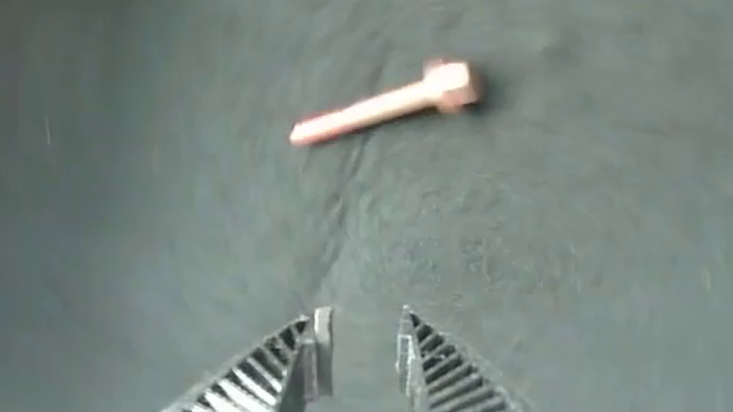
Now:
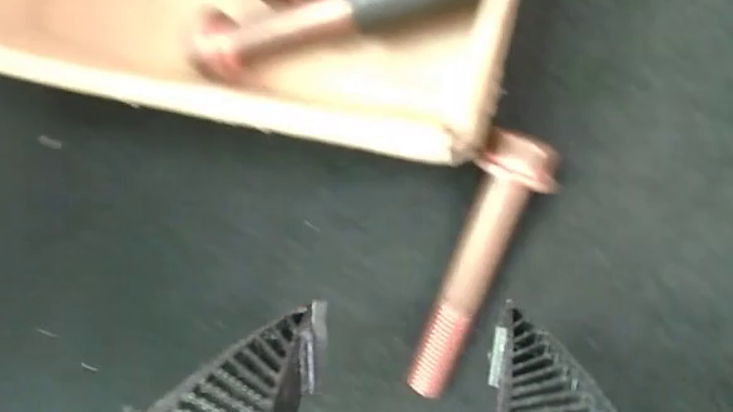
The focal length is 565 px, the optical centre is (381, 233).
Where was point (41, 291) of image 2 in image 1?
[4, 62]
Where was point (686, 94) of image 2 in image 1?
out of view
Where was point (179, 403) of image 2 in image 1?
on the gripper
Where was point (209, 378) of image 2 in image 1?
on the gripper
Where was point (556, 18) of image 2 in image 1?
out of view
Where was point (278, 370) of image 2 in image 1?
on the gripper
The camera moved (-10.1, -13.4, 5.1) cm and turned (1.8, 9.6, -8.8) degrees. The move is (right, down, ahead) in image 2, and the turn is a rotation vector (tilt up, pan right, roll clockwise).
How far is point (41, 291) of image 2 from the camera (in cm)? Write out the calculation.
Same point in image 1: (4, 62)
Lens distortion: small
With the camera's turn undone = (4, 62) rotated by (-1.8, -9.6, 8.8) degrees = (-110, -11)
Shift in y = -11 - 291 = -302 px
Pixels from centre = -11 - 233 = -244 px
Depth = (focal length · move down - pixels from centre · move ahead) / shift = (565 · (-13.4) - (-244) · 5.1) / (-302) = (-7571 - (-1244.4)) / (-302) = -6326.6 / (-302) = 20.9 cm
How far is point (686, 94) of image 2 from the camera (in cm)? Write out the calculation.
Same point in image 1: out of view, so can't triangulate
Depth ≈ 12.5 cm
